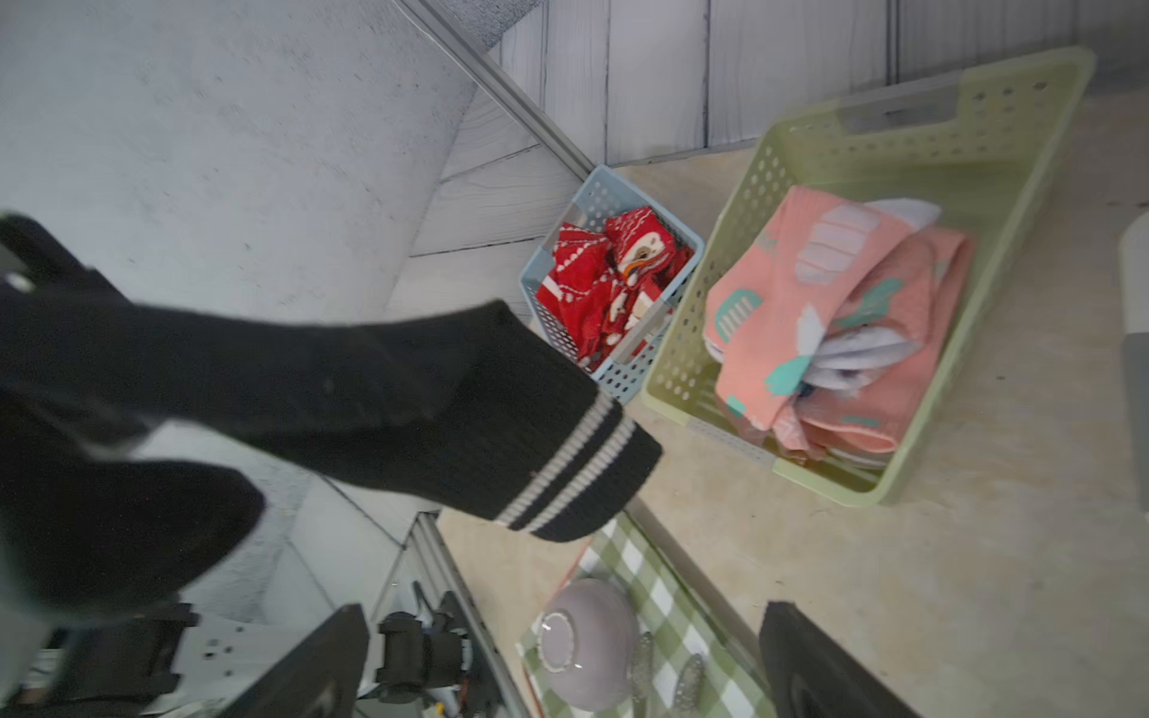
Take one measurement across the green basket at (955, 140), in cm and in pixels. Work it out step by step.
Actual size ≈ 22.1 cm
Opposite edges: (747, 170), (996, 294)
Apparent size = √((996 - 747)² + (294 - 170)²) = 278 px
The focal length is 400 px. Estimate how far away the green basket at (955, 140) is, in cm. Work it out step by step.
Depth = focal length · actual size / apparent size = 400 · 22.1 / 278 = 31.8 cm
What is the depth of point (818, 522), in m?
0.328
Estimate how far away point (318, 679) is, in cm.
7.3
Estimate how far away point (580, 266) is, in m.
0.524
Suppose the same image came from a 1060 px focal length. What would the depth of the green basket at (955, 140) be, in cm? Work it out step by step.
Depth = focal length · actual size / apparent size = 1060 · 22.1 / 278 = 84.3 cm
